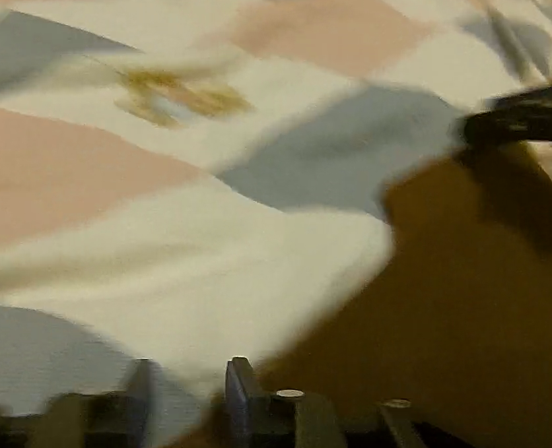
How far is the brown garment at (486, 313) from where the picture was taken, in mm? 213
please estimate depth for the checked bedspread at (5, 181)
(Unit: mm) 216
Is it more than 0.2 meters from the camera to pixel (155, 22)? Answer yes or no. yes
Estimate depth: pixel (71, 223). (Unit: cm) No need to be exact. 21
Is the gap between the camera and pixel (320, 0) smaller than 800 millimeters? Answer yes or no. yes
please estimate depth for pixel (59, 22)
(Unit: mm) 332
